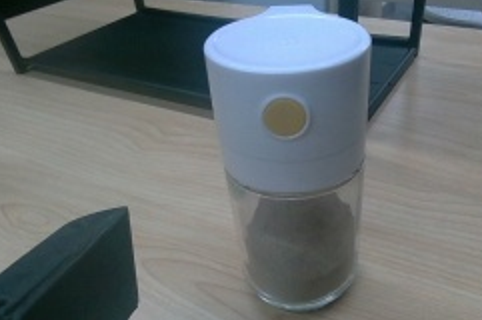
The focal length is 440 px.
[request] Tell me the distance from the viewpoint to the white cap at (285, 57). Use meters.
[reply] Roughly 0.153 m.
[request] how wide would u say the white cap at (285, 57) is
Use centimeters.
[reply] 5.9 cm or so.
